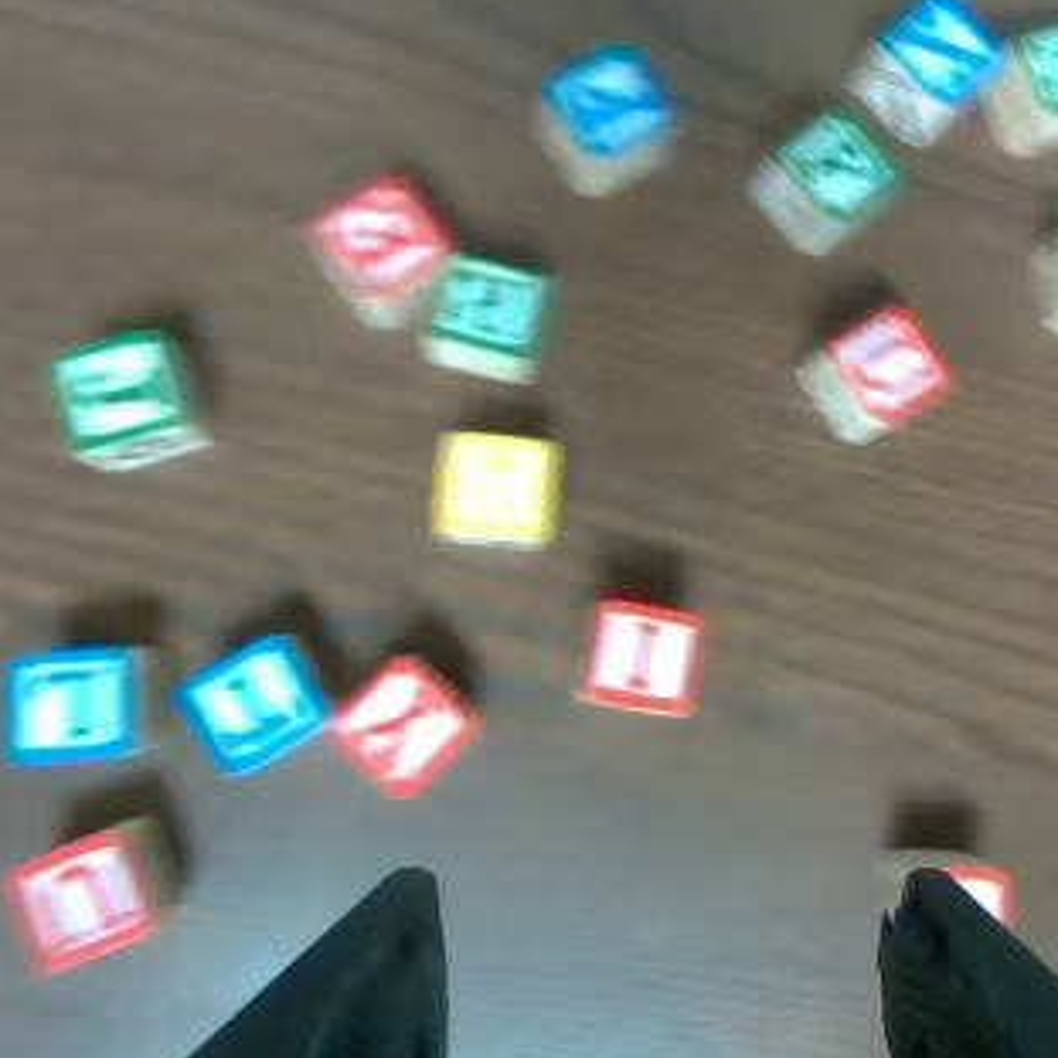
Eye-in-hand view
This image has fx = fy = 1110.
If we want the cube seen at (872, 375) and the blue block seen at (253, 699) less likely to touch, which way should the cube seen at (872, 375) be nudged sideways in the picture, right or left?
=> right
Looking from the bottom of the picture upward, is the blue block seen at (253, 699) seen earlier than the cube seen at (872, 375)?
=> yes
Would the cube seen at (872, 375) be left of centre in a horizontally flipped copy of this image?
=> yes
